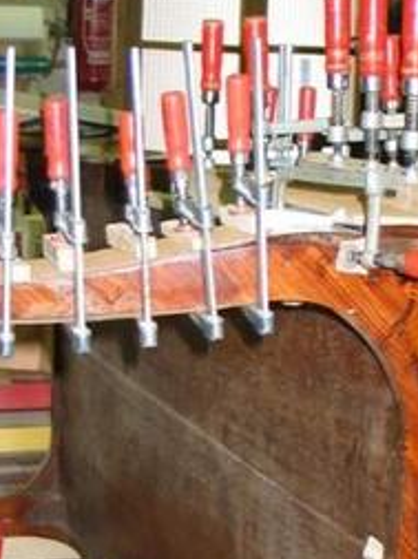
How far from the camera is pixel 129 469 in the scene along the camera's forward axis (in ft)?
6.33

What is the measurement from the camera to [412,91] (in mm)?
1274

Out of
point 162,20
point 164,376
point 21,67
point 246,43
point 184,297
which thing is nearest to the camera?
point 184,297

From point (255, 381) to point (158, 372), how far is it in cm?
37

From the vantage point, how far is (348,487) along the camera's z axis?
3.98 feet

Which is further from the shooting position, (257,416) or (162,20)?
(162,20)

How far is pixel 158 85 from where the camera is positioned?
634 centimetres

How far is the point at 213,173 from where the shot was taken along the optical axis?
61.6 inches

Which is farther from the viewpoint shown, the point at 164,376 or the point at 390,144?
the point at 164,376

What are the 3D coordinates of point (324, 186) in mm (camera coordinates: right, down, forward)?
(136, -109, 1524)

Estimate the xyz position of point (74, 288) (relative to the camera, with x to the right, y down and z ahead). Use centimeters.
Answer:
(-11, 1, 106)

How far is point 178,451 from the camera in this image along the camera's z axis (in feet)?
5.59

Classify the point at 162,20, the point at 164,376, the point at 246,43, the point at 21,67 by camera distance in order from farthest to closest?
the point at 162,20
the point at 21,67
the point at 164,376
the point at 246,43

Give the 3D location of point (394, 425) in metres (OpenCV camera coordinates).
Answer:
(0.17, 0.13, 1.13)

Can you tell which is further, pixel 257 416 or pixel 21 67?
pixel 21 67

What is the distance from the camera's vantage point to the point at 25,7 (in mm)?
4067

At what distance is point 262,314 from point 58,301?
173mm

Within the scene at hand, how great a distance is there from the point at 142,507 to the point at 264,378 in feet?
1.74

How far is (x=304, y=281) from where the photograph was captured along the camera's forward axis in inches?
44.4

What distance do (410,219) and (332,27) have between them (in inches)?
10.8

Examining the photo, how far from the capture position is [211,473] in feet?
5.16

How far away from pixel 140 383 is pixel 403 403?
803 millimetres

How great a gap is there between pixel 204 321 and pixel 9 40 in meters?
2.92
